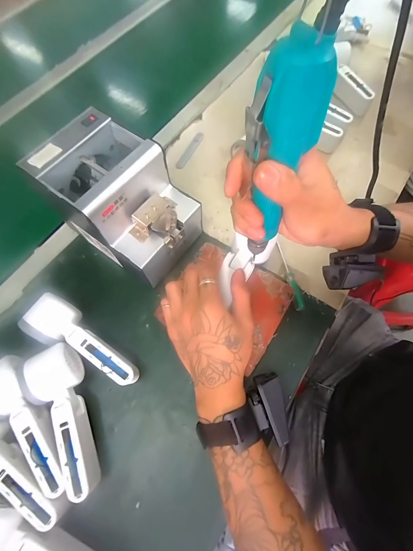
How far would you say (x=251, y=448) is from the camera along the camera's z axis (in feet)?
0.826

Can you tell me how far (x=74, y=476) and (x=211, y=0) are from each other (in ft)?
4.667

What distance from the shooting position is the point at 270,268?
1.297 feet

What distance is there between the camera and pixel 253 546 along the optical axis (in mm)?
227

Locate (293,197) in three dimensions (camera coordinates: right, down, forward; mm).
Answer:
(64, -58, 190)

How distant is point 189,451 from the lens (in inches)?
12.40

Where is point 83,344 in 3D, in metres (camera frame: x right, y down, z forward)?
(-0.153, 0.086, 0.320)

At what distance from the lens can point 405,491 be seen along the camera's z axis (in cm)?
26.6

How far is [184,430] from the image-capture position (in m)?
0.321

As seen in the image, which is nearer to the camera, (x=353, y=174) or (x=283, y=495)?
(x=283, y=495)

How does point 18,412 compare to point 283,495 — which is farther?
point 18,412

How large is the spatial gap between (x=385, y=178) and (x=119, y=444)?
568 mm

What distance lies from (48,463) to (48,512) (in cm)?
4.2

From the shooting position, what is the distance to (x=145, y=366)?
350 millimetres

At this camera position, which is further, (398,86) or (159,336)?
(398,86)

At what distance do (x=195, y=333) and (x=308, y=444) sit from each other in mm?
336

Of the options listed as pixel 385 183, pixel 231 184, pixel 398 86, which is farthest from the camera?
pixel 398 86

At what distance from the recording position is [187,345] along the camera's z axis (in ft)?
0.938

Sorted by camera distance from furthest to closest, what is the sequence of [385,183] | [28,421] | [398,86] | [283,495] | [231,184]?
[398,86] → [385,183] → [28,421] → [283,495] → [231,184]

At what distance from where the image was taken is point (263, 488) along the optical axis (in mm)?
240

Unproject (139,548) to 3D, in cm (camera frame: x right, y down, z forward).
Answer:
(-7.3, 29.4, 27.8)

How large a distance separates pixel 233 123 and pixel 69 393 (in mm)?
545

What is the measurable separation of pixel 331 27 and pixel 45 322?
0.377 m
